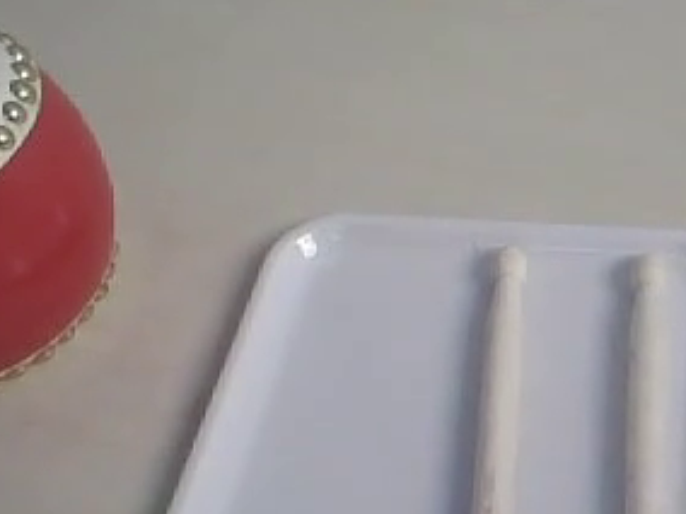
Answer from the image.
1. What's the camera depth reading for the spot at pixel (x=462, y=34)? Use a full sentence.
The camera sees the spot at pixel (x=462, y=34) at a depth of 58.8 cm.
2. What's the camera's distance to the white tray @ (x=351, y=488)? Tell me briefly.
The white tray @ (x=351, y=488) sits 41.7 cm from the camera.
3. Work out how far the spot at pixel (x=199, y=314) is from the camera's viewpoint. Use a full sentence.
The distance from the camera to the spot at pixel (x=199, y=314) is 48.8 cm.
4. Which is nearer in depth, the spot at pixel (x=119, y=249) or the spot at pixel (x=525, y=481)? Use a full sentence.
Between the spot at pixel (x=119, y=249) and the spot at pixel (x=525, y=481), the lens is nearest to the spot at pixel (x=525, y=481).
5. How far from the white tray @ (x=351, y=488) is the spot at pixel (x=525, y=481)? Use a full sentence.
The distance of the spot at pixel (x=525, y=481) from the white tray @ (x=351, y=488) is about 6.1 cm.
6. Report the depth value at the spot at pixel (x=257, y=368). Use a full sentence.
Looking through the camera, the spot at pixel (x=257, y=368) is about 45.8 cm away.
